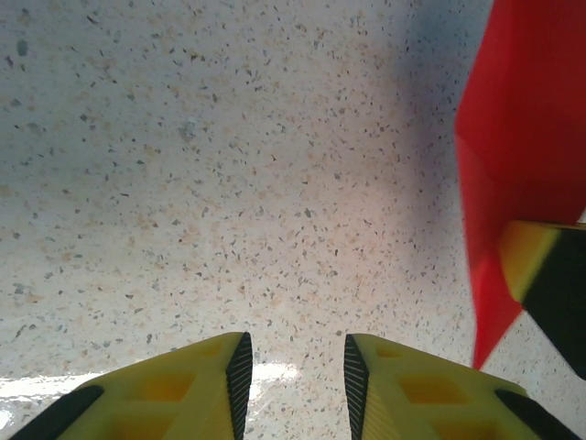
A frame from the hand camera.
Give me the range from the camera to the paper plane @ (513, 147). Measure in cm. Just the number. 15.9
Give me the range from the camera to the spot at (167, 93). Measure in cm. Just the number. 15.3
Give me the range from the camera to the spot at (55, 94). Measure in cm. Just the number. 13.5
Give me the range from the camera to the spot at (308, 82). Measure in cm. Just the number. 18.2
Give me the range from the camera to the spot at (34, 36). Measure in cm. Just the number. 13.0
Give me the range from the camera to the spot at (15, 112). Measure in cm. Just the number. 13.0
Report the depth value at the spot at (27, 191). Measure in cm. Just the number. 13.4
